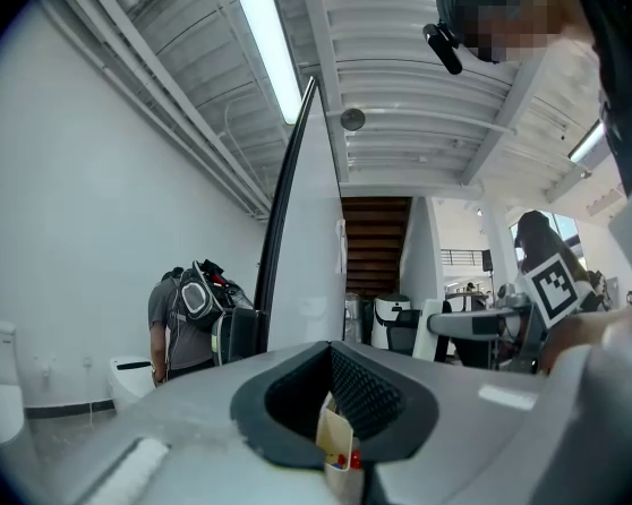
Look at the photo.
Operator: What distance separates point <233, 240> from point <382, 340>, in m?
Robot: 2.75 m.
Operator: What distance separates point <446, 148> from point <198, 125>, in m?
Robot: 2.73 m.
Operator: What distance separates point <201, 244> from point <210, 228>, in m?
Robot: 0.27 m.
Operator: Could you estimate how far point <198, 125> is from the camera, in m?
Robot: 1.25 m.
